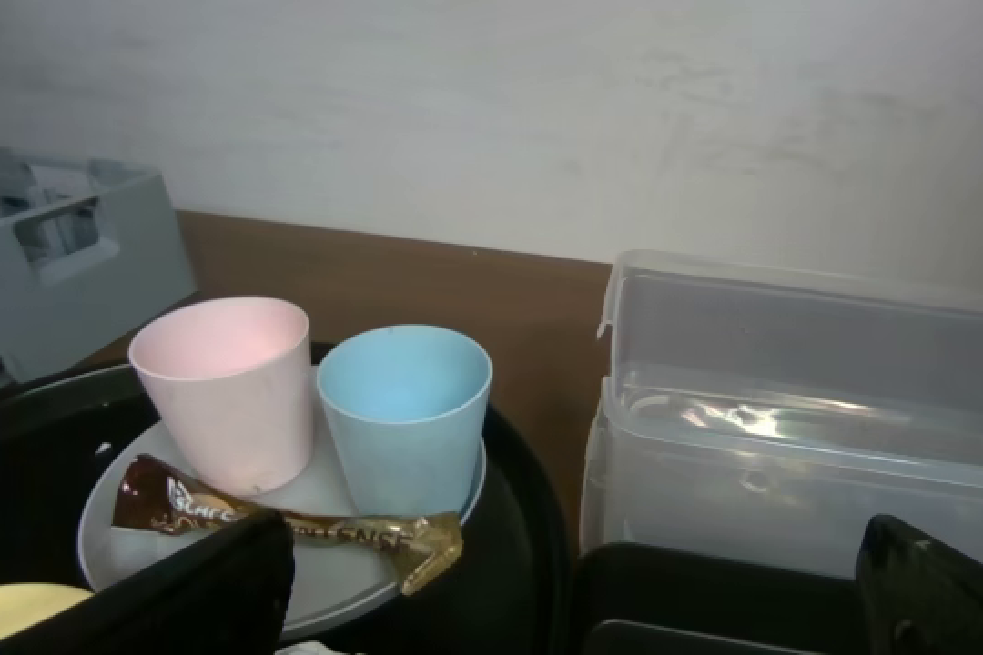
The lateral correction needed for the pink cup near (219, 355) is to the left.
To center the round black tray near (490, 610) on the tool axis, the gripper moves 37 millimeters left and 157 millimeters down.
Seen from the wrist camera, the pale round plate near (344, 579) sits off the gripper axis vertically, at 142 millimeters down.
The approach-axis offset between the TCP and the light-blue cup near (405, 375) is 195 millimeters.
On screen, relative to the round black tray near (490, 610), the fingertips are higher.
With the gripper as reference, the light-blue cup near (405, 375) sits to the left.
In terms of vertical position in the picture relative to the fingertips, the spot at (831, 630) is further down.
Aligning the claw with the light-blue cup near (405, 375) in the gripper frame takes 87 millimeters left and 79 millimeters down.
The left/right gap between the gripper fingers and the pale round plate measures 102 millimeters left.
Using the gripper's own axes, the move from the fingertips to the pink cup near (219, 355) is 188 millimeters left, 72 millimeters down and 203 millimeters forward.
